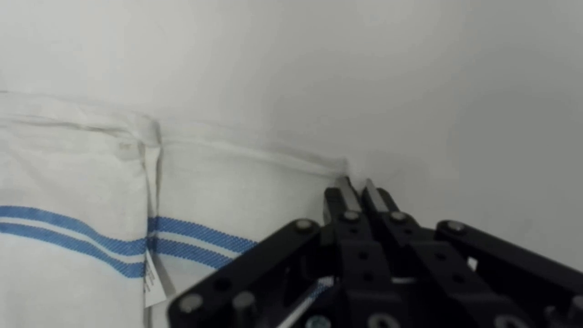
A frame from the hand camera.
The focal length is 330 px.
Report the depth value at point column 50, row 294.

25.1 centimetres.

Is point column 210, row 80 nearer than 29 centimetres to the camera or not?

Yes.

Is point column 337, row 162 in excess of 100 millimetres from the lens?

Yes.

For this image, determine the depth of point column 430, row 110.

16.2 centimetres.

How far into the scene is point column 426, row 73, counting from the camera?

16.1 centimetres.

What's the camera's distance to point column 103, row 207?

21.9 centimetres.

